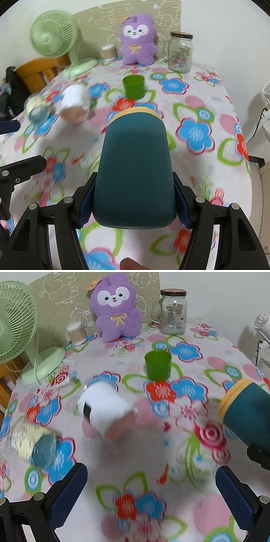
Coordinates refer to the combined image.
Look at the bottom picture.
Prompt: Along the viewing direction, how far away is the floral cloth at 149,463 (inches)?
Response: 8.2 inches

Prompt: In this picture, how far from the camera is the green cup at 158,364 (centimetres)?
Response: 27.4 centimetres

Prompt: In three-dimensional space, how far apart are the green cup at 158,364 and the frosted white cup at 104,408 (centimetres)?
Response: 13.5 centimetres

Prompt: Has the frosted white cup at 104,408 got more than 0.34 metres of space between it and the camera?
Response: no

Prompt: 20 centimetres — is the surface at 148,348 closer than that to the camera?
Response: no

